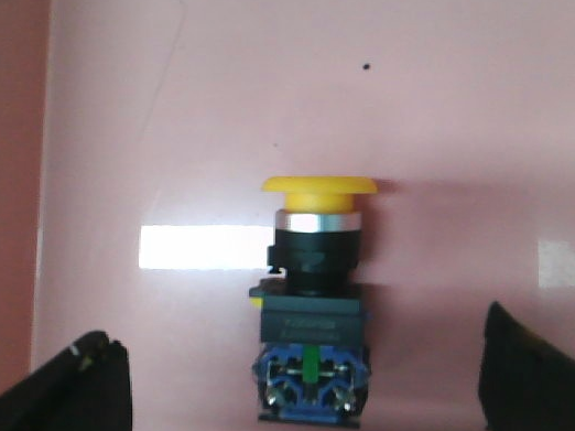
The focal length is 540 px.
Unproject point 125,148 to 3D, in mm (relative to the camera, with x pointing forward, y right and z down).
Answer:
(217, -64, -27)

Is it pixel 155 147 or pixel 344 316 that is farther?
pixel 155 147

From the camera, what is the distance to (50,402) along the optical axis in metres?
0.087

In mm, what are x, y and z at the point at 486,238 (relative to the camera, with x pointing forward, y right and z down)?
(200, 73, 9)

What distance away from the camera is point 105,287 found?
21.5 cm

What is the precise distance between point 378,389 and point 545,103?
4.79 inches

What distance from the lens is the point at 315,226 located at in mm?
172

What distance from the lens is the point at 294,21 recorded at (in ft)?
0.693

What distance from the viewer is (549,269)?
19.6 centimetres

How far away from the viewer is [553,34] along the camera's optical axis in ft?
0.656

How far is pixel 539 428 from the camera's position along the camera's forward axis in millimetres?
92

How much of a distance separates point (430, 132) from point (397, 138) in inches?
0.48

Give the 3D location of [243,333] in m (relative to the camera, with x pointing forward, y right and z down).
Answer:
(0.208, -0.017, 0.045)

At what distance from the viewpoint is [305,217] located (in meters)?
0.172

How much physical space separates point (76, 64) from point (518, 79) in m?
0.171

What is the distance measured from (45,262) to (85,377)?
13.5cm

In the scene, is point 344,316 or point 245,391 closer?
point 344,316

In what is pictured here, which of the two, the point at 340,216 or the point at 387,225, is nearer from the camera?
the point at 340,216

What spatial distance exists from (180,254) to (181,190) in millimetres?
25

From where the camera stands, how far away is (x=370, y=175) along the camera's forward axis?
20.5 centimetres

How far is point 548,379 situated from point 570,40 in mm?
155
